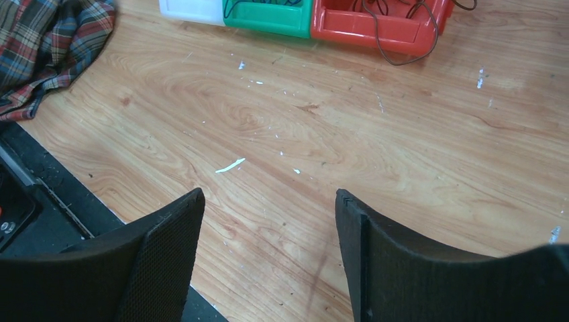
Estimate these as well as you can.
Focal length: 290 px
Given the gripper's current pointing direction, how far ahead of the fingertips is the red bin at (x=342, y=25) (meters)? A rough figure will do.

Approximately 0.20 meters

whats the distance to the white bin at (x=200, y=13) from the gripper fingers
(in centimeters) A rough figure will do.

Approximately 32 centimeters

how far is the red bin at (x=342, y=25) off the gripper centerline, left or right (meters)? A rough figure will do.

0.06 meters right

